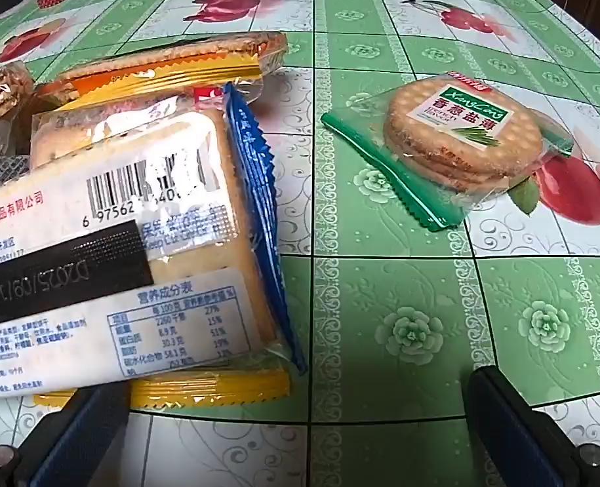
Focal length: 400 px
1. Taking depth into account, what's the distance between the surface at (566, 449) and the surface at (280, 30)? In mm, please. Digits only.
278
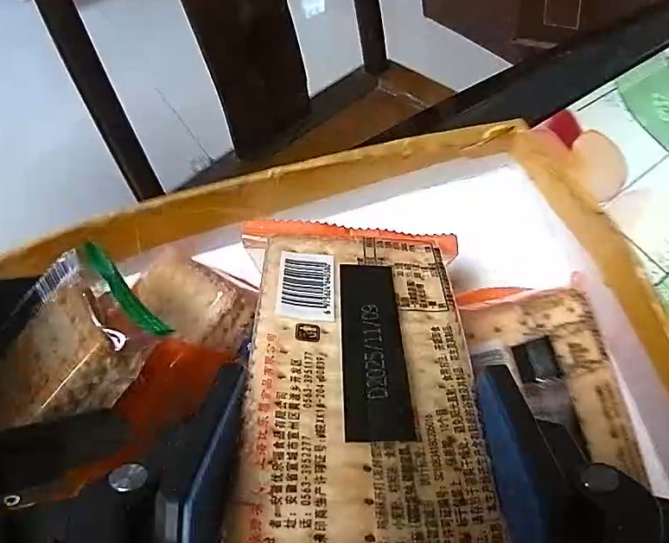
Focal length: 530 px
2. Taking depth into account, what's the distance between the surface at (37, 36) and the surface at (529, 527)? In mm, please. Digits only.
2688
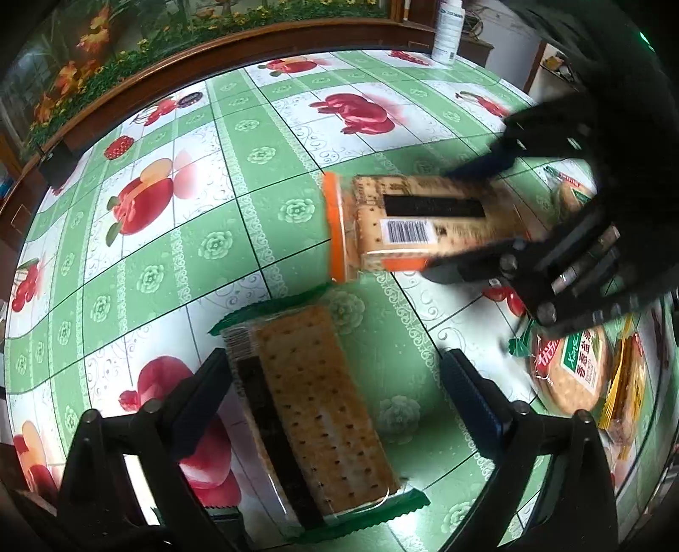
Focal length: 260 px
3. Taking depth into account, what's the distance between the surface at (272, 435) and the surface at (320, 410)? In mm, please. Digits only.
20
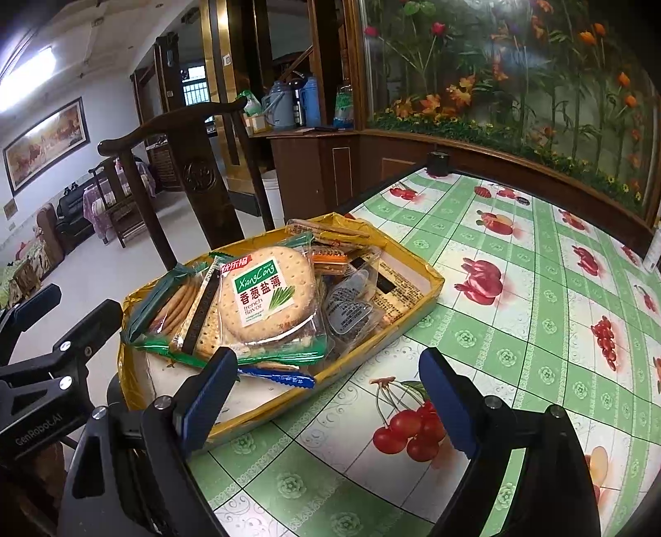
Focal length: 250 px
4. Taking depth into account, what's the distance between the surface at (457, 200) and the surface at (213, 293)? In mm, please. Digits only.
458
